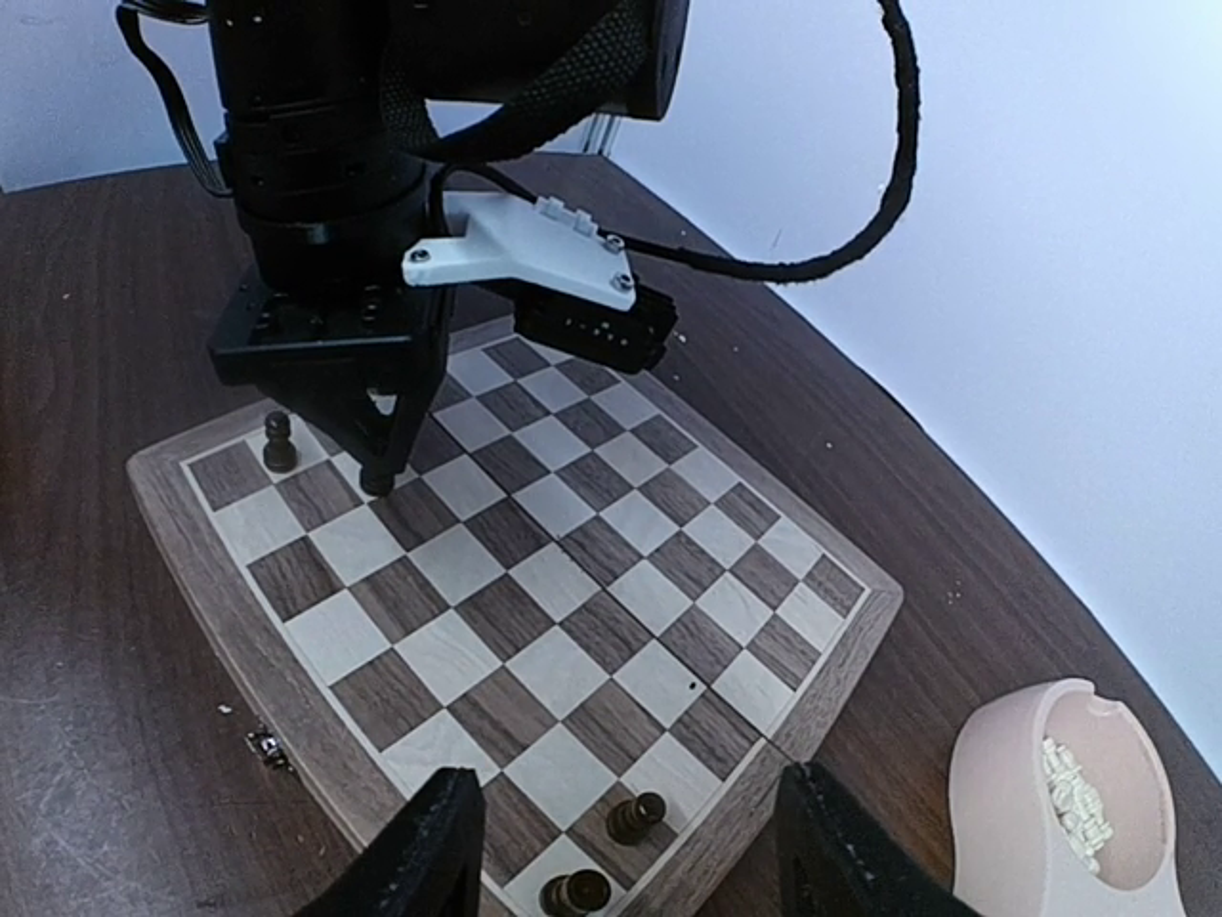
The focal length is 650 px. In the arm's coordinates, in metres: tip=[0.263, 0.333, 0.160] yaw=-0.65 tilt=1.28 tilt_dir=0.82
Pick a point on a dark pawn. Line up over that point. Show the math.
Dark pawn: pixel (583, 893)
Going straight down, the gripper lands at: (508, 904)
Error right in the image: about 0.017 m
Error up in the image: about 0.001 m
Image right, in the arm's axes = (cos(yaw), sin(yaw)) = (cos(-0.65), sin(-0.65)) = (0.796, -0.605)
Image up, in the arm's axes = (-sin(yaw), cos(yaw)) = (0.605, 0.796)
Move = error right * image right + error up * image up = 0.017 * (0.796, -0.605) + 0.001 * (0.605, 0.796) = (0.014, -0.009) m
New position = tip + move = (0.263, 0.333) + (0.014, -0.009) = (0.277, 0.324) m
Distance to move = sqrt(0.014^2 + (-0.009)^2) = 0.017 m
Lined up to begin with (within 0.02 m)? 0.017 < 0.02, so yes
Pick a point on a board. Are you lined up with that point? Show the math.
Board: pixel (583, 610)
Going straight down, the gripper lands at: (508, 904)
Error right in the image: about 0.020 m
Error up in the image: about 0.121 m
Image right, in the arm's axes = (cos(yaw), sin(yaw)) = (cos(-0.65), sin(-0.65)) = (0.796, -0.605)
Image up, in the arm's axes = (-sin(yaw), cos(yaw)) = (0.605, 0.796)
Move = error right * image right + error up * image up = 0.020 * (0.796, -0.605) + 0.121 * (0.605, 0.796) = (0.089, 0.084) m
New position = tip + move = (0.263, 0.333) + (0.089, 0.084) = (0.352, 0.417) m
Distance to move = sqrt(0.089^2 + 0.084^2) = 0.122 m
Lined up (within 0.02 m)? 0.122 >= 0.02, so no
